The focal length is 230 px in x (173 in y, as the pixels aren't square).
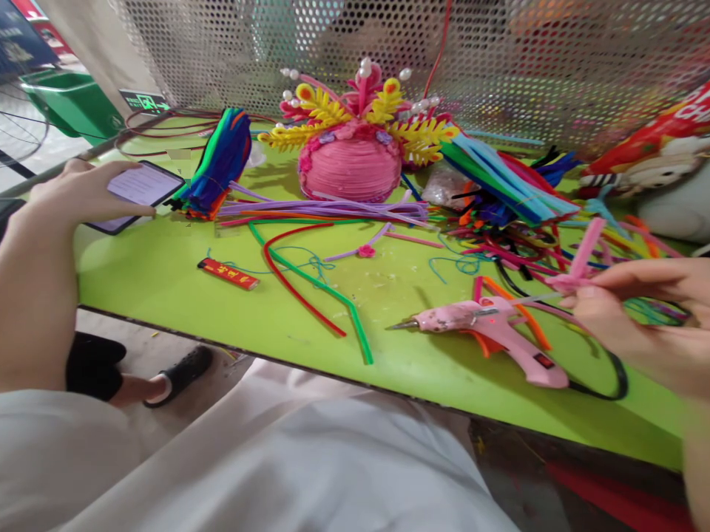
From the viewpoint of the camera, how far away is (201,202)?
279 millimetres

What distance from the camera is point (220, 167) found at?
1.046 feet

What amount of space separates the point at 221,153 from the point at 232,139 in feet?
0.185

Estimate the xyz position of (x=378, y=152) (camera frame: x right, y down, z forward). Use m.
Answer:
(0.027, -0.201, 0.320)

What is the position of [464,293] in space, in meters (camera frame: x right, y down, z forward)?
(0.127, 0.043, 0.308)

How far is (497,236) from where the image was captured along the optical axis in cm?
37.6

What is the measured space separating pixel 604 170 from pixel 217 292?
704mm

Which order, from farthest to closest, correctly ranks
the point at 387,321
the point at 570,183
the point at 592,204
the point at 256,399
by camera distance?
the point at 570,183, the point at 592,204, the point at 256,399, the point at 387,321

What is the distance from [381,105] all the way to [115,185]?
388 millimetres

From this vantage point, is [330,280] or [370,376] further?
[330,280]

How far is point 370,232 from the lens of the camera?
0.349 meters

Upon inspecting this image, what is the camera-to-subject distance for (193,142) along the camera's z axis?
1.462 feet

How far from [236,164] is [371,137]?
0.219m

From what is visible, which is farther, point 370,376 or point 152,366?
point 152,366

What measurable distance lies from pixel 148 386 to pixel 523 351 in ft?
3.029

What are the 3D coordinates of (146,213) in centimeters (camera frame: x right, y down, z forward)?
(-30.0, -10.2, 28.6)

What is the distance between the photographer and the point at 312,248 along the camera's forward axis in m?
0.309

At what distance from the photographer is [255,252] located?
0.957 feet

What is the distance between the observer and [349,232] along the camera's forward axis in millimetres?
342

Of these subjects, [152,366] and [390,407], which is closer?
[390,407]

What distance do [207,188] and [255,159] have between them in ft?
0.636

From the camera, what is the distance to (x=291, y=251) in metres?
0.300

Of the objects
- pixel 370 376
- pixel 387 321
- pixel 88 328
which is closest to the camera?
pixel 370 376
